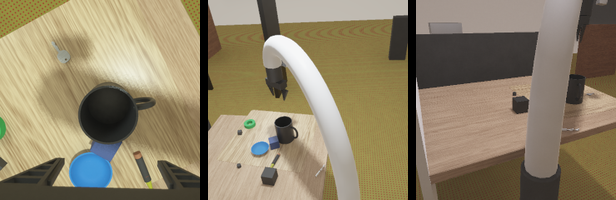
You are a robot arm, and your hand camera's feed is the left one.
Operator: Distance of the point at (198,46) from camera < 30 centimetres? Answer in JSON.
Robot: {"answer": false}
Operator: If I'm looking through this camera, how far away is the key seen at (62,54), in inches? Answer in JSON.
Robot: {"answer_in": 14.4}
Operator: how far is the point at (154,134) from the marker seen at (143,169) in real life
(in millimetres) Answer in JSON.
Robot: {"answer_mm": 72}
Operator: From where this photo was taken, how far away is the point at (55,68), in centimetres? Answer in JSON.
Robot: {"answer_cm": 37.5}
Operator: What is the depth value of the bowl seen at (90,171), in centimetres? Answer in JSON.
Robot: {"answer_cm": 39.7}
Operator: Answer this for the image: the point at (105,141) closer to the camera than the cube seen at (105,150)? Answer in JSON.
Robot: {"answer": true}
